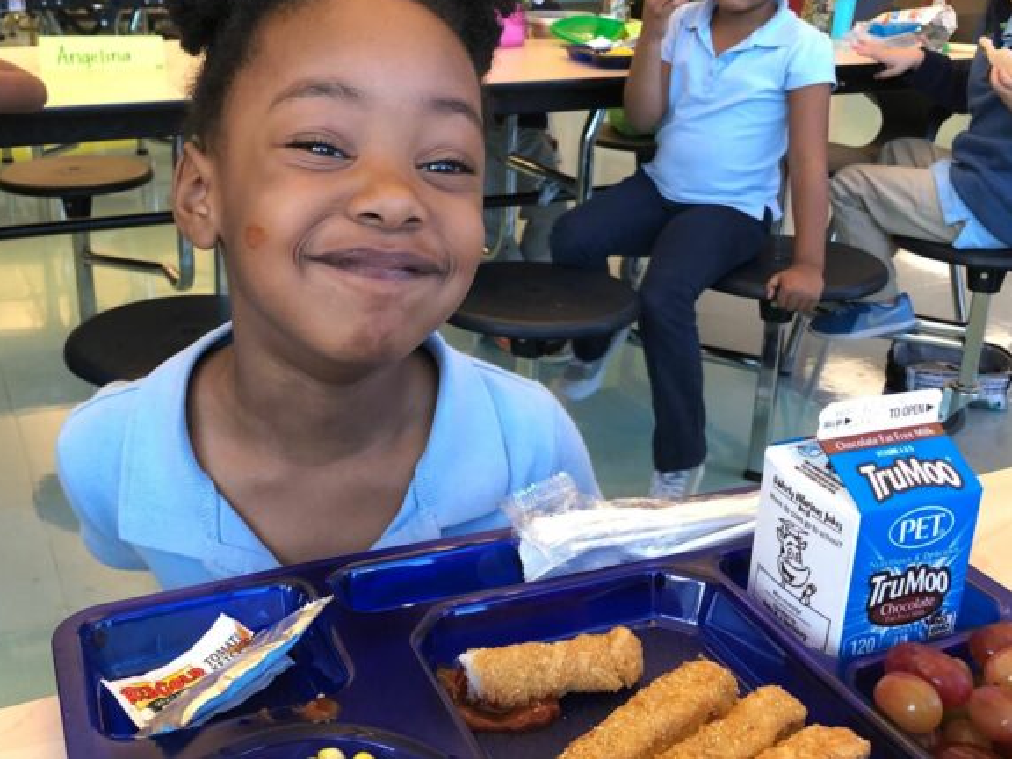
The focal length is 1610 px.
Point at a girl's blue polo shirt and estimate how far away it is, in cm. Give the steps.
Location: (215, 542)
Edges: (67, 489), (578, 441)
Apparent span = √((578 - 67)² + (489 - 441)²) = 513 px
Physical span ≈ 24.6 cm
Distance from the camera = focal length × physical span / apparent span = 1610 × 24.6 / 513 = 77.2 cm
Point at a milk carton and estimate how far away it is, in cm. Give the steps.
Location: (867, 527)
Edges: (828, 650), (909, 394)
Apparent span = √((909 - 828)² + (650 - 394)²) = 269 px
Physical span ≈ 9.7 cm
Distance from the camera = focal length × physical span / apparent span = 1610 × 9.7 / 269 = 58.1 cm
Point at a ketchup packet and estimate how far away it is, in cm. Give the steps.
Location: (211, 673)
Edges: (129, 715), (329, 601)
Apparent span = √((329 - 129)² + (715 - 601)²) = 230 px
Physical span ≈ 7.9 cm
Distance from the camera = focal length × physical span / apparent span = 1610 × 7.9 / 230 = 55.3 cm
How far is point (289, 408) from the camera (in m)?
0.753
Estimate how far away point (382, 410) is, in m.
0.769
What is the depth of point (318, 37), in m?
0.702
